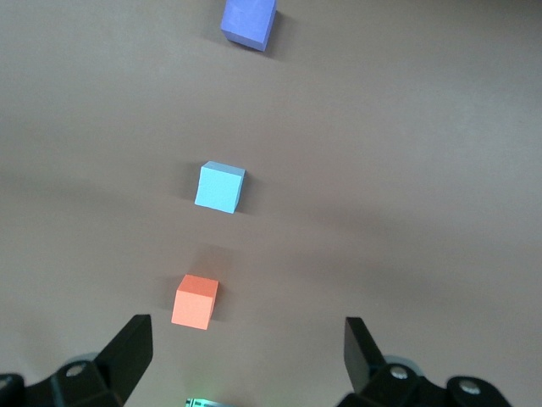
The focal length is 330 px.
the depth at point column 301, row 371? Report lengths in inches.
25.2 in.
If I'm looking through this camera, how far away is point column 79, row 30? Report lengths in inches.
18.9 in.
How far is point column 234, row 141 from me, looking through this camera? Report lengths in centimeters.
52.4 cm.
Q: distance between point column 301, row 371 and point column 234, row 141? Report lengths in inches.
18.1 in.
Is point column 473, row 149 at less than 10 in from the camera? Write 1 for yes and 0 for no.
0
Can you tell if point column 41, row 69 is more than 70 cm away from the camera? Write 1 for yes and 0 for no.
0
